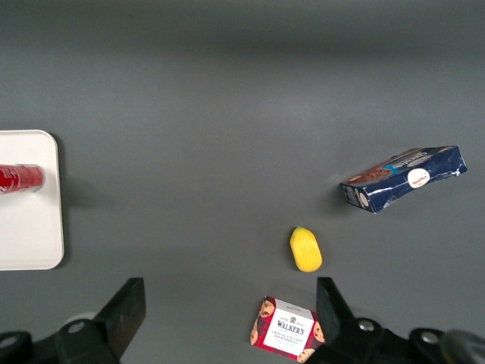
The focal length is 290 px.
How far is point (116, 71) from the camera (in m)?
0.543
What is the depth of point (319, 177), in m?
0.554
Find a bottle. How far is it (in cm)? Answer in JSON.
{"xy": [19, 178], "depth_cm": 48.0}
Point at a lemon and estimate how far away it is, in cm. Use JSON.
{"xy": [305, 249], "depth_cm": 51.6}
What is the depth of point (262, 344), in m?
0.533
